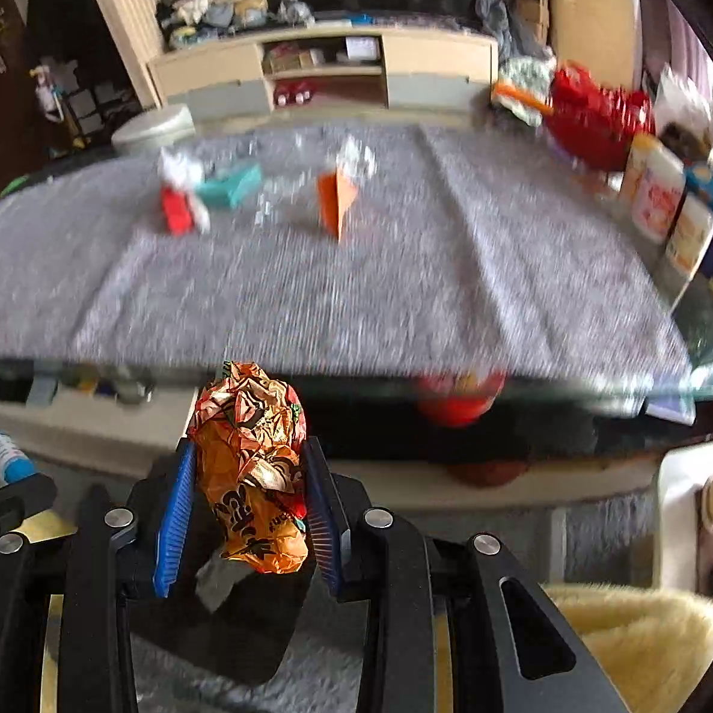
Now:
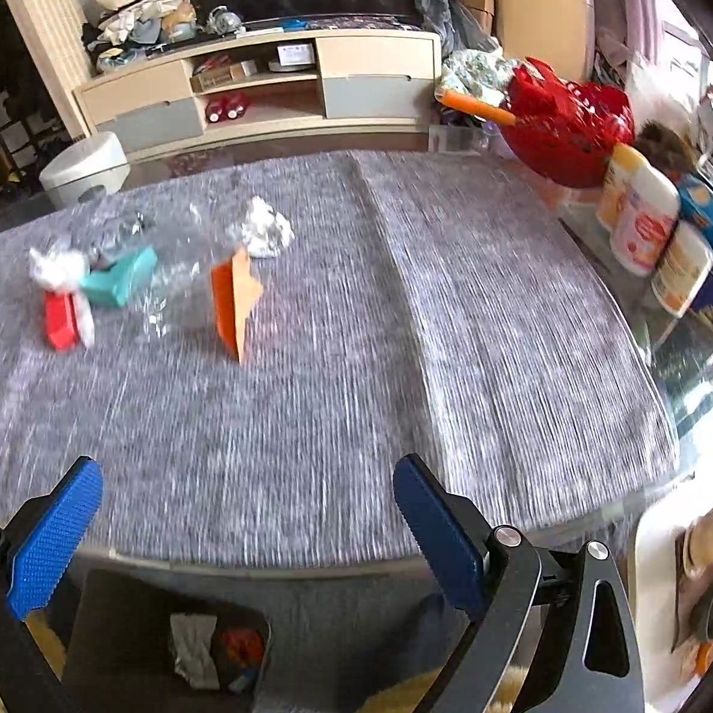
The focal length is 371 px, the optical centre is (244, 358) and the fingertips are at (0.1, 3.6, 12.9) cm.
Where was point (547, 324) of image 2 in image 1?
[572, 251]
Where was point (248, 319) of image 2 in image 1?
[344, 216]
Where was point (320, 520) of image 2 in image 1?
[409, 340]
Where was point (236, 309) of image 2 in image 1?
[339, 205]
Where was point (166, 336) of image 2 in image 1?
[276, 225]
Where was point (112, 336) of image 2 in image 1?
[224, 226]
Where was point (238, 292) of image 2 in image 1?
[341, 193]
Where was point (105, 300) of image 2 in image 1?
[218, 200]
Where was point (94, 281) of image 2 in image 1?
[210, 185]
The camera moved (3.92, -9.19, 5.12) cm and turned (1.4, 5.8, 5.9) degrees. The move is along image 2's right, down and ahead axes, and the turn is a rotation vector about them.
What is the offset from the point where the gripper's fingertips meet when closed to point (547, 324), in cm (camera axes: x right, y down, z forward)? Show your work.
Same point in image 1: (572, 251)
Lens distortion: too large to triangulate
Depth ≈ 19.5 cm
Right of the camera ≈ 21.3 cm
Down from the camera ≈ -2.4 cm
Offset = (right, down, depth) - fingertips = (21.3, -2.4, 19.5) - (0.1, 3.6, 12.9) = (21.2, -6.0, 6.6) cm
Would closing now pinch that exact spot? no
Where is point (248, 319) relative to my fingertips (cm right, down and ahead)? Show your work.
Same point in image 1: (344, 216)
Lens distortion: too large to triangulate
Depth ≈ 24.9 cm
Right of the camera = (x - centre x) · depth / focal length = (248 - 244) · 24.9 / 371 = 0.3 cm
Down from the camera = (y - centre y) · depth / focal length = (319 - 358) · 24.9 / 371 = -2.6 cm
Offset = (right, down, depth) - fingertips = (0.3, -2.6, 24.9) - (0.1, 3.6, 12.9) = (0.2, -6.2, 12.0) cm
Would closing now pinch that exact spot? no
